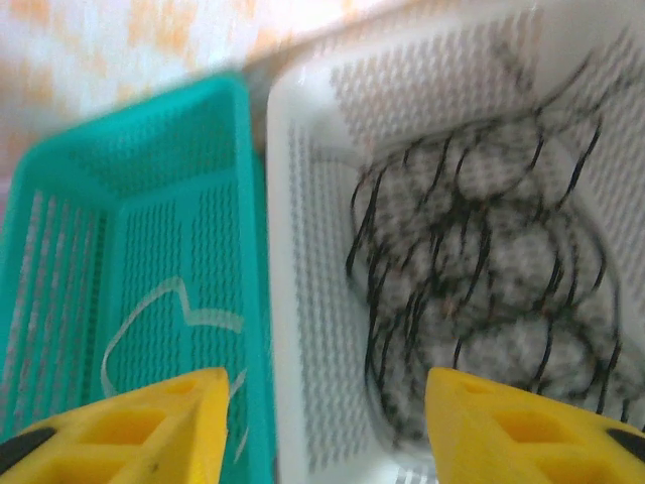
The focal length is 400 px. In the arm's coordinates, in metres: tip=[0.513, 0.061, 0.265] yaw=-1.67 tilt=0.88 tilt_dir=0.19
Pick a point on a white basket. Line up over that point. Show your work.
White basket: at (417, 81)
Going straight down, the gripper lands at: (428, 391)
Offset right in the picture ≈ 0.021 m, ignoring height (the point only appears left of the landing spot because of the viewpoint)
Offset up in the picture ≈ 0.242 m
Picture right, in the arm's axes = (cos(yaw), sin(yaw)) = (cos(-1.67), sin(-1.67)) = (-0.099, -0.995)
Picture up, in the arm's axes = (-sin(yaw), cos(yaw)) = (0.995, -0.099)
Move = offset right * picture right + offset up * picture up = 0.021 * (-0.099, -0.995) + 0.242 * (0.995, -0.099) = (0.239, -0.045) m
New position = tip + move = (0.513, 0.061) + (0.239, -0.045) = (0.752, 0.016) m
Length of the move = sqrt(0.239^2 + (-0.045)^2) = 0.243 m
Lined up before moving (within 0.02 m)? 0.243 >= 0.02, so no
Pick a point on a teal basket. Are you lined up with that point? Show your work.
Teal basket: at (144, 197)
Going straight down, the gripper lands at: (428, 391)
Offset right in the picture ≈ -0.303 m
Offset up in the picture ≈ 0.213 m
Picture right, in the arm's axes = (cos(yaw), sin(yaw)) = (cos(-1.67), sin(-1.67)) = (-0.099, -0.995)
Picture up, in the arm's axes = (-sin(yaw), cos(yaw)) = (0.995, -0.099)
Move = offset right * picture right + offset up * picture up = -0.303 * (-0.099, -0.995) + 0.213 * (0.995, -0.099) = (0.242, 0.280) m
New position = tip + move = (0.513, 0.061) + (0.242, 0.280) = (0.755, 0.341) m
Length of the move = sqrt(0.242^2 + 0.280^2) = 0.370 m
Lined up (within 0.02 m)? 0.370 >= 0.02, so no
